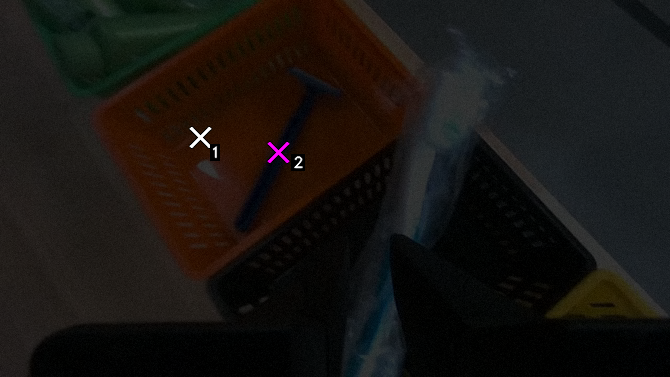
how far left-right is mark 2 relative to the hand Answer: 53 mm to the left
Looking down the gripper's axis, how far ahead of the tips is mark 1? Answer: roughly 136 mm
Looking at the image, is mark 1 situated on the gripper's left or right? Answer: left
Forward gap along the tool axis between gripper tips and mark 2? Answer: roughly 123 mm
